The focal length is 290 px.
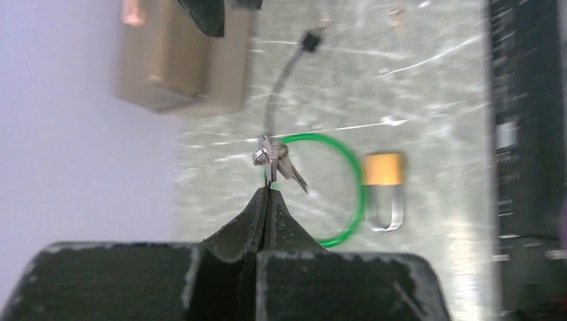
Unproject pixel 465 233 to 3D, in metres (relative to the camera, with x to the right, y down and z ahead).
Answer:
(0.232, 0.090, 0.363)

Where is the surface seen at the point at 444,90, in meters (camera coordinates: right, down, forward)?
(0.222, -0.098, 0.393)

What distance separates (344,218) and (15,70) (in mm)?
665

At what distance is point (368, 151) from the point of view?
45.4cm

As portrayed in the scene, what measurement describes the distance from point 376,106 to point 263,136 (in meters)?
0.243

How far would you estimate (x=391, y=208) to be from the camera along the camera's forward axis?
42.3cm

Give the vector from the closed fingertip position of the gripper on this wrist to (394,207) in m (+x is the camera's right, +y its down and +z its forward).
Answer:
(0.169, 0.049, 0.271)

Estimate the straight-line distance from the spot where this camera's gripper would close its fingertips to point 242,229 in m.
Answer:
0.059

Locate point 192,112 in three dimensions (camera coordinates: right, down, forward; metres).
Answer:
(-0.195, -0.109, 0.623)

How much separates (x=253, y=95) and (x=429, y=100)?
357 mm

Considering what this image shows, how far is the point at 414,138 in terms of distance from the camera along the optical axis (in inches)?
16.22

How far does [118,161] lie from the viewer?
26.69 inches

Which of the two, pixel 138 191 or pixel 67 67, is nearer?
pixel 67 67

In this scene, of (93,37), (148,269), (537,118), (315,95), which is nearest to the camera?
(148,269)

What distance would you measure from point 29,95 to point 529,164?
2.687 ft

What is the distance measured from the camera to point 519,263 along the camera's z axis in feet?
1.054

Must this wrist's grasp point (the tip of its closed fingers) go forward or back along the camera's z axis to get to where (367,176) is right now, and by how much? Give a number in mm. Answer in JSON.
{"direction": "forward", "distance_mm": 285}

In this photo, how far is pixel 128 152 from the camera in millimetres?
696

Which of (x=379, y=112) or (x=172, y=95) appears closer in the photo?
(x=379, y=112)

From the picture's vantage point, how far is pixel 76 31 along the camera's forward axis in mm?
618

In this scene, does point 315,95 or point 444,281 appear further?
point 315,95

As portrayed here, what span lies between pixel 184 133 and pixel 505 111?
2.280 feet

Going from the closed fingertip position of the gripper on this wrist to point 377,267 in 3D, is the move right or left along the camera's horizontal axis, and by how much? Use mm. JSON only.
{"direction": "right", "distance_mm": 17}

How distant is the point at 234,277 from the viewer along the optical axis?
0.045 meters

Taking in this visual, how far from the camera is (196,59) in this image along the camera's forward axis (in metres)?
0.553

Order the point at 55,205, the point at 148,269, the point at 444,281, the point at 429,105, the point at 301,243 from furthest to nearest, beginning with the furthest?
1. the point at 55,205
2. the point at 429,105
3. the point at 444,281
4. the point at 301,243
5. the point at 148,269

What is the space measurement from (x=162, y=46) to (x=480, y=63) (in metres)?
0.493
